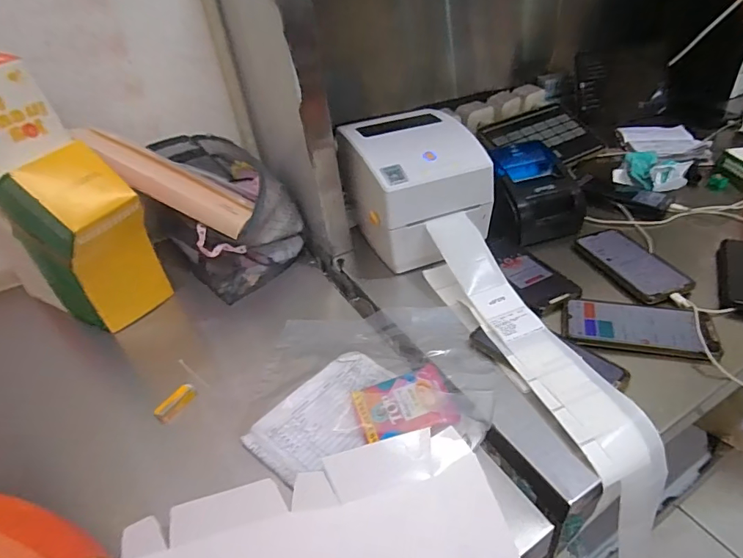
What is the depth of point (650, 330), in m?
0.55
